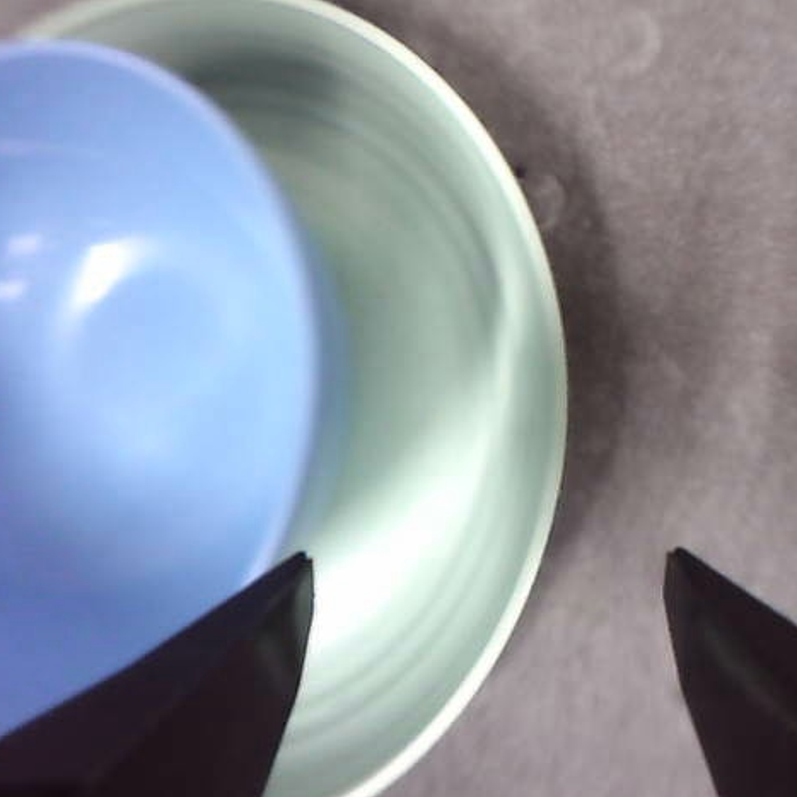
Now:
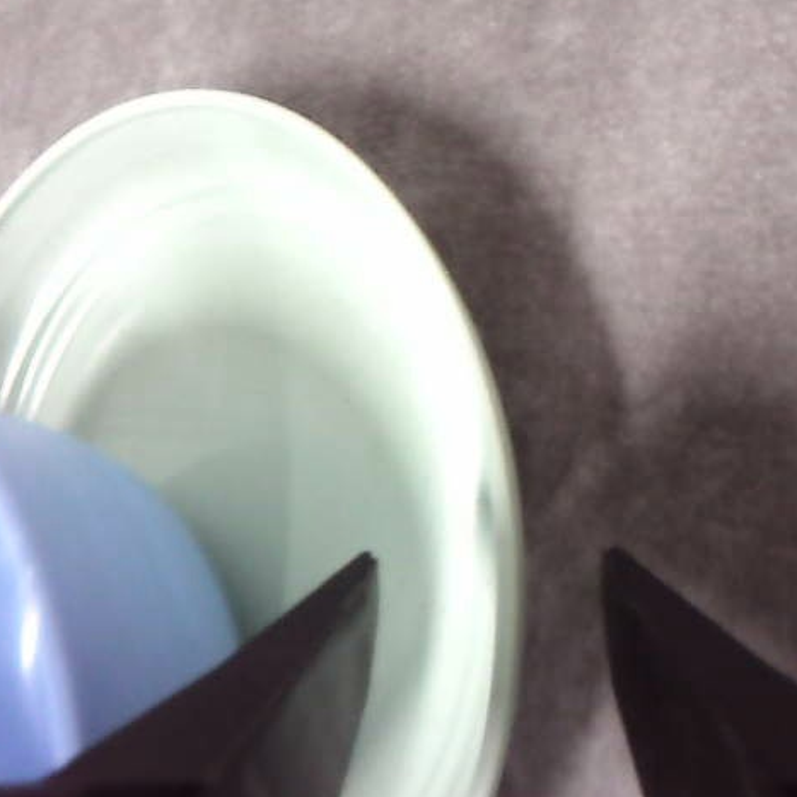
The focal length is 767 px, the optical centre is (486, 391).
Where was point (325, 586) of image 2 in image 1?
on the gripper
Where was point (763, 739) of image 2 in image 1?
on the gripper
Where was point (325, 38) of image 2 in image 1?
out of view
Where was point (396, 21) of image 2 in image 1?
out of view
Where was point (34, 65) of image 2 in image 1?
out of view
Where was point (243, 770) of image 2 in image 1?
on the gripper
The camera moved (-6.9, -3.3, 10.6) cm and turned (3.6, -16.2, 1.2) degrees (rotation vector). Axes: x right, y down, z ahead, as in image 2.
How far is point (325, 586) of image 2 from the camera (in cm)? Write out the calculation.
Same point in image 1: it moves with the camera, so can't triangulate
Depth by eye: about 10.9 cm
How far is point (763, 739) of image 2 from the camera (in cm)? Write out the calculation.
Same point in image 1: it moves with the camera, so can't triangulate
Depth by eye: about 7.2 cm
